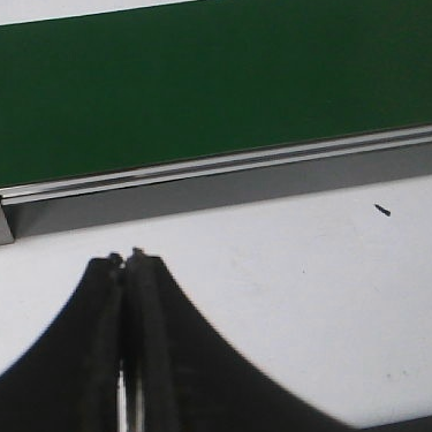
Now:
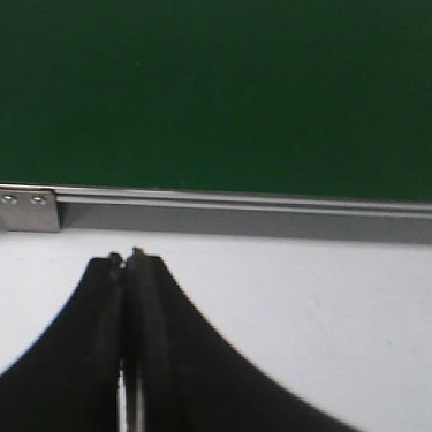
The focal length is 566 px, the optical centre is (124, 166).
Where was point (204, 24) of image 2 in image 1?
[101, 51]
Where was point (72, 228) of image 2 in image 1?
[24, 237]
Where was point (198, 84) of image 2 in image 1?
[103, 94]
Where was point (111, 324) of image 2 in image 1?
on the gripper
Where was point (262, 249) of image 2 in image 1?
[188, 225]
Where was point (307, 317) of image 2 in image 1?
[234, 270]
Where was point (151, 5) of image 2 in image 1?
[56, 45]
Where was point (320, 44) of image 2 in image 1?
[195, 50]
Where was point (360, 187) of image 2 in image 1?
[241, 145]
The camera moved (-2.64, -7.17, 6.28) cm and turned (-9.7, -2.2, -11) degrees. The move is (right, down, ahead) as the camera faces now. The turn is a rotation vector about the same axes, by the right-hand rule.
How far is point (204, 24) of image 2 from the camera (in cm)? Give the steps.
Match in image 1: (101, 51)
Lens distortion: small
With the camera's turn undone = (101, 51) rotated by (9.7, 2.2, 11) degrees = (155, -53)
Disparity in y = -53 - 24 = -77 px
Pixels from centre = -53 - 166 = -219 px
Depth = (focal length * move down - pixels from centre * move ahead) / disparity = (566 * (-7.17) - (-219) * 6.28) / (-77) = (-4058.22 - (-1375.32)) / (-77) = -2682.9 / (-77) = 34.8 cm
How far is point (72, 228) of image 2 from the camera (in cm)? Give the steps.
Match in image 1: (24, 237)
Lens distortion: small
With the camera's turn undone = (24, 237) rotated by (9.7, 2.2, 11) degrees = (44, 123)
Disparity in y = 123 - 228 = -105 px
Pixels from centre = 123 - 166 = -43 px
Depth = (focal length * move down - pixels from centre * move ahead) / disparity = (566 * (-7.17) - (-43) * 6.28) / (-105) = (-4058.22 - (-270.04)) / (-105) = -3788.18 / (-105) = 36.1 cm
